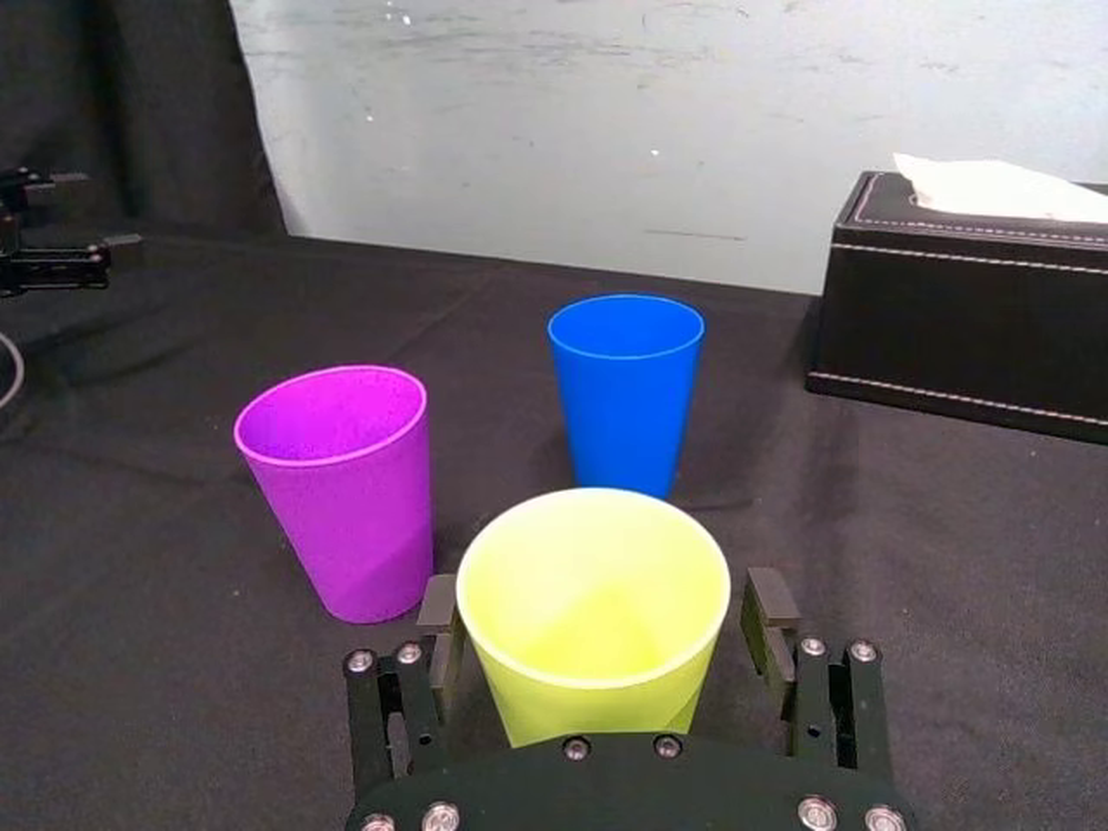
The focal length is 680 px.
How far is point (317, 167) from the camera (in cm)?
98.6
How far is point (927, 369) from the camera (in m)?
0.349
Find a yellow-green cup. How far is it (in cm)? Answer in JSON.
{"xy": [594, 589], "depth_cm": 18.9}
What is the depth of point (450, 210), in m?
0.918
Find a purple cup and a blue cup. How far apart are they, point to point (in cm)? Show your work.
Purple cup: at (333, 442), depth: about 26.2 cm
Blue cup: at (629, 442), depth: about 27.6 cm
Gap in the image plane: about 11.5 cm
Depth gap = 27.6 - 26.2 = 1.4 cm
Straight-line distance = sqrt(gap in the image plane^2 + depth gap^2) = sqrt(11.5^2 + 1.4^2) = 11.6 cm
